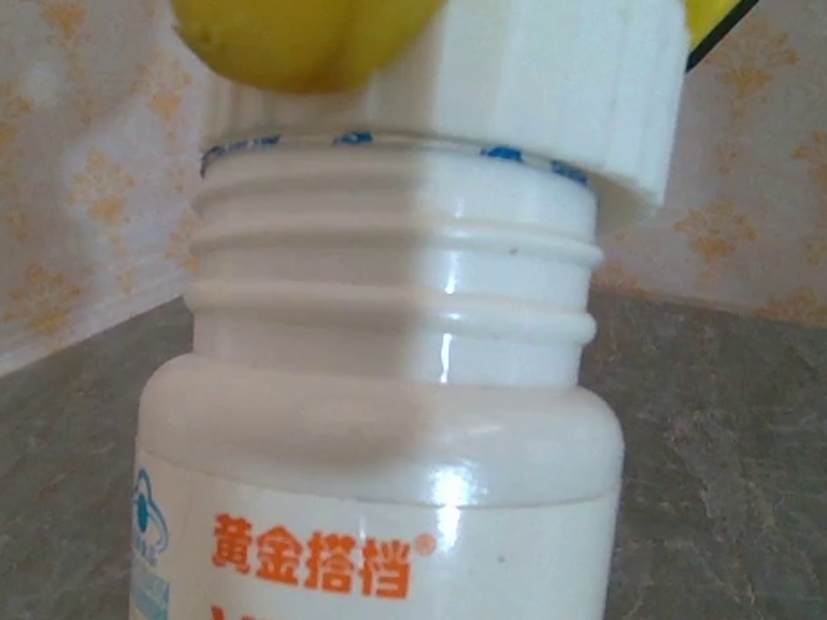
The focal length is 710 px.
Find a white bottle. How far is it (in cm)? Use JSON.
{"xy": [377, 462], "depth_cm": 5.1}
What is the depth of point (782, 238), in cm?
52.9
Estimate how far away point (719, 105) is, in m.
0.514
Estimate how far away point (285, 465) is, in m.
0.052
